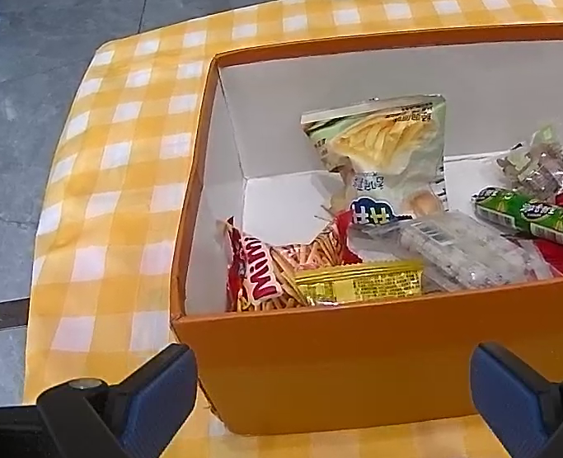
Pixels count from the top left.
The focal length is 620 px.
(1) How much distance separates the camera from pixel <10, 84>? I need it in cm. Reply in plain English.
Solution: The camera sees pixel <10, 84> at a depth of 151.9 cm.
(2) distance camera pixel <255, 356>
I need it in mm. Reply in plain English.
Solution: Along the camera's viewing axis, pixel <255, 356> is 267 mm out.
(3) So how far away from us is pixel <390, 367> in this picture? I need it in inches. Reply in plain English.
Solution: Pixel <390, 367> is at a depth of 10.8 in.
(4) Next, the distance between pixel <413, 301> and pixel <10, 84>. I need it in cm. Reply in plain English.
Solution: From pixel <413, 301> to pixel <10, 84> it is 156.0 cm.
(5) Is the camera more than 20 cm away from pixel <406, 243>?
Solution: Yes.
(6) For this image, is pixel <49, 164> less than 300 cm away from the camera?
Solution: Yes.
